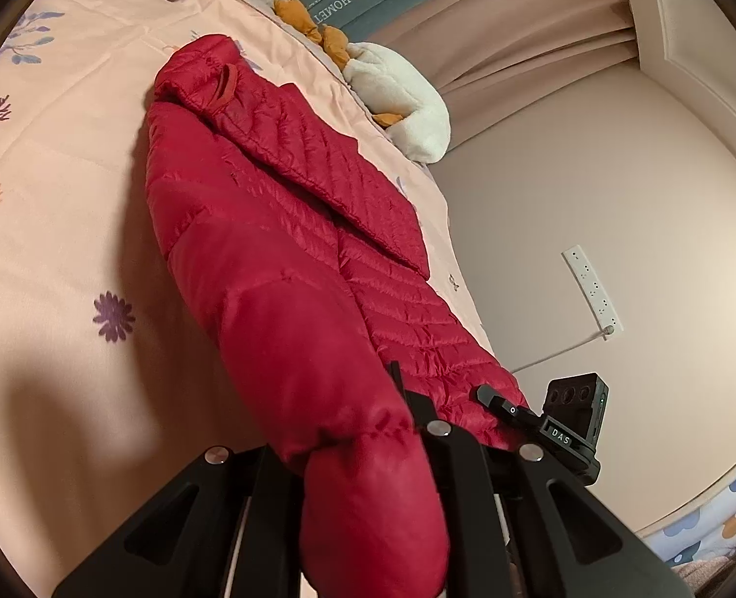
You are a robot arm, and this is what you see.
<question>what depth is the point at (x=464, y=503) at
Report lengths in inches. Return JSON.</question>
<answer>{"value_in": 2.1}</answer>
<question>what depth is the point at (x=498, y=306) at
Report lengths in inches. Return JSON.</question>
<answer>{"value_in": 47.3}</answer>
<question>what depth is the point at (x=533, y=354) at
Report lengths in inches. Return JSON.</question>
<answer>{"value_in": 41.4}</answer>
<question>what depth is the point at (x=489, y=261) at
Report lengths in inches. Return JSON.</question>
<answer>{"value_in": 51.0}</answer>
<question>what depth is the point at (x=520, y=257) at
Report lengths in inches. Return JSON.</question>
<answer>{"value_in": 47.2}</answer>
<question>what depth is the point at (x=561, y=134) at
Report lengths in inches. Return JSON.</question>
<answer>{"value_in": 46.6}</answer>
